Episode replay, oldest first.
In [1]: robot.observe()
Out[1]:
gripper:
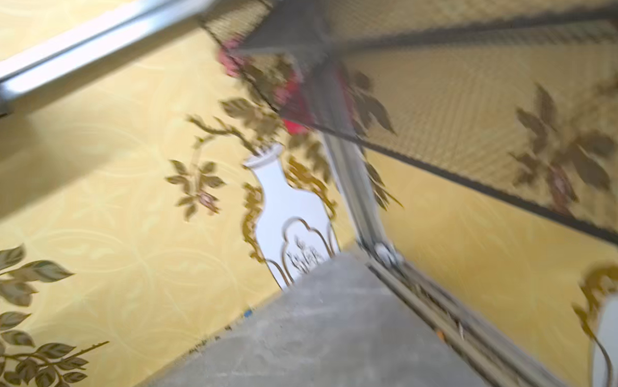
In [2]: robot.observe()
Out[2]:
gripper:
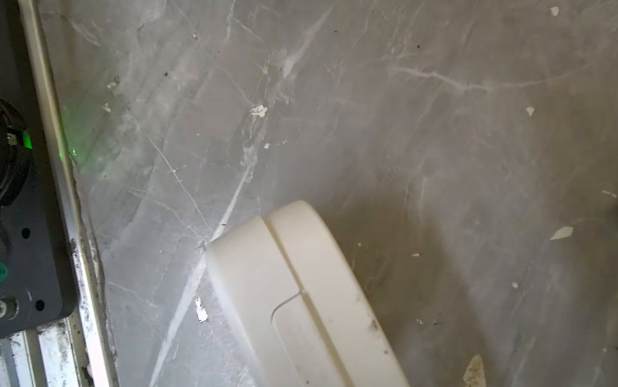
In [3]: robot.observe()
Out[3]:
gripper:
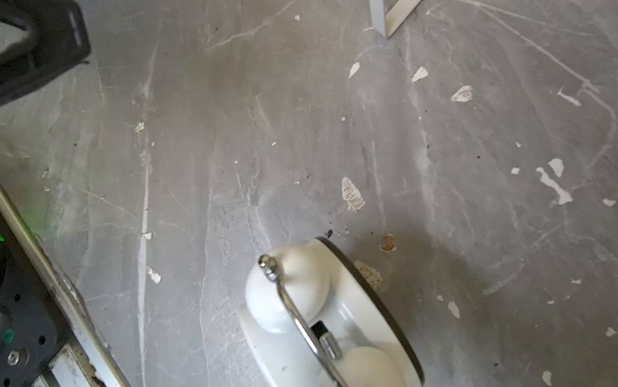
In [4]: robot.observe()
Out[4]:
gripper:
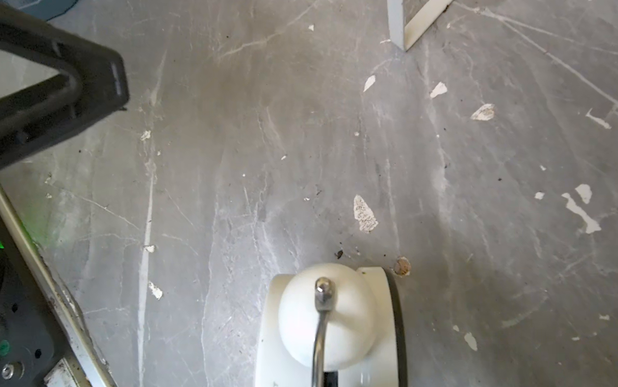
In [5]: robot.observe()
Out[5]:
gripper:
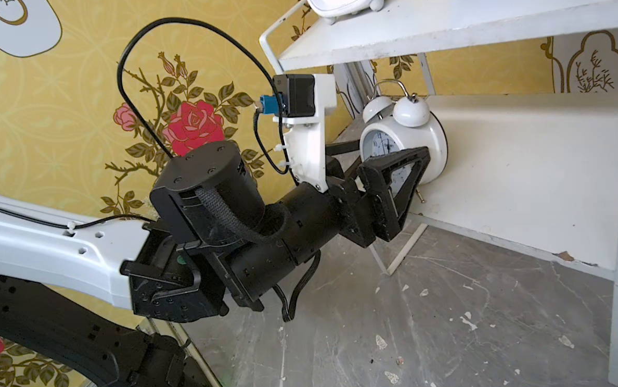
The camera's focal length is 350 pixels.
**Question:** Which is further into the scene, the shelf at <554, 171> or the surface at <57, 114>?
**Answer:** surface at <57, 114>

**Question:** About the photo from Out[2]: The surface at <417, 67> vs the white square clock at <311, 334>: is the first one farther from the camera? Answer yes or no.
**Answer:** yes

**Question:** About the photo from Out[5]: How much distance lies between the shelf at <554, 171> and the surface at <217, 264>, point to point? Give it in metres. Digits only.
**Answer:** 0.310

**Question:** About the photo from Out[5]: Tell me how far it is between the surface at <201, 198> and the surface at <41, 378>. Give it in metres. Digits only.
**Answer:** 0.629

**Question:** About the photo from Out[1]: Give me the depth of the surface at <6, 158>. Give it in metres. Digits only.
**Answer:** 0.396

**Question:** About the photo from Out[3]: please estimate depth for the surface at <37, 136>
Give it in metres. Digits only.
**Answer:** 0.303

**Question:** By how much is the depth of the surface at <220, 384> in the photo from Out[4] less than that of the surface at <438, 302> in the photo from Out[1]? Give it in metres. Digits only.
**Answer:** 0.229

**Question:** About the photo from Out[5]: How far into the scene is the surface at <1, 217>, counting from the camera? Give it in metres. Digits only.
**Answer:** 0.273

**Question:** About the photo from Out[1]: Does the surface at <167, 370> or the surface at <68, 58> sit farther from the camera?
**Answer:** surface at <167, 370>

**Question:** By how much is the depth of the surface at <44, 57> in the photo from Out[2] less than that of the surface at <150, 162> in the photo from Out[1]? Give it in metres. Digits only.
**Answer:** 0.231

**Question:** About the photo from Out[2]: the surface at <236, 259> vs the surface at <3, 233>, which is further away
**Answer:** surface at <3, 233>

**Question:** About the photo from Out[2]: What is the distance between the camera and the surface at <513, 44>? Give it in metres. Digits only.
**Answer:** 0.188

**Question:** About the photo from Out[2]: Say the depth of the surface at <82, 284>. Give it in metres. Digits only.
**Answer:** 0.202

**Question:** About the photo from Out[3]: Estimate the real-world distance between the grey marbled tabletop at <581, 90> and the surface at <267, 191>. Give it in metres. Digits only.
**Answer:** 0.195

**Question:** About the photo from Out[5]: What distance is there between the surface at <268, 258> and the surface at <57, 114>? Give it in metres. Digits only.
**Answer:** 0.553

